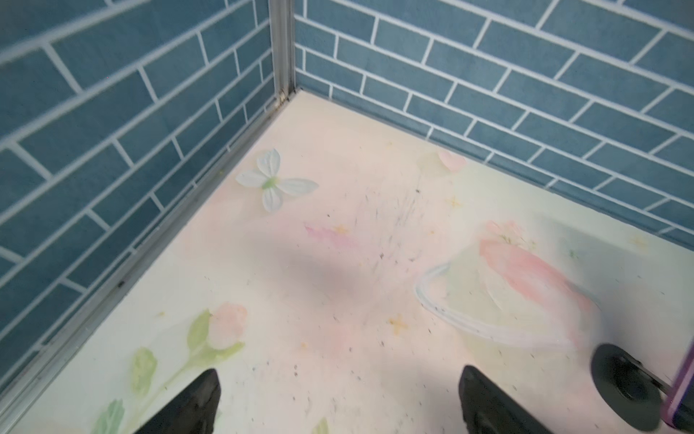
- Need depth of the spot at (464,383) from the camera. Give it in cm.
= 8.7
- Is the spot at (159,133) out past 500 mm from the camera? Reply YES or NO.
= NO.
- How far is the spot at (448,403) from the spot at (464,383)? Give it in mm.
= 220
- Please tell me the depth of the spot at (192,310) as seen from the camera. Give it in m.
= 0.270
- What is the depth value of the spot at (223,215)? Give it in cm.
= 33.1
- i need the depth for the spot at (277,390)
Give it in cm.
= 24.5
